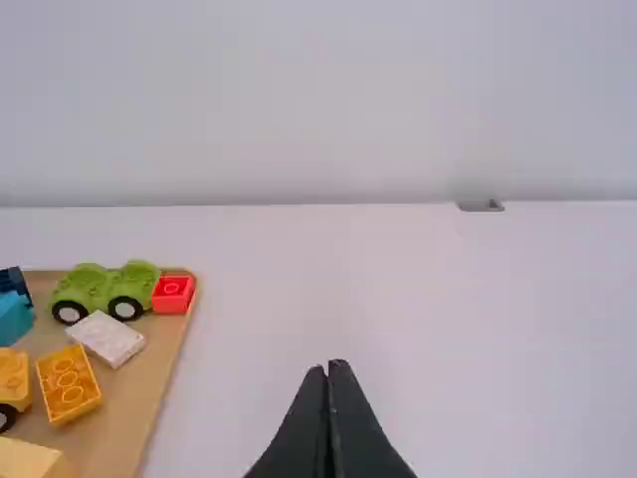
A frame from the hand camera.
Along the viewing direction, how far away is the spot at column 452, row 383 in centimetres?
Roughly 31.3 cm from the viewpoint.
Based on this photo, what's the distance between the spot at column 268, row 171 and the spot at column 432, row 236 in centimetres?
Approximately 25.0 cm.
Find which of the spot at column 432, row 236 and the spot at column 89, row 300 lies farther from the camera.
the spot at column 432, row 236
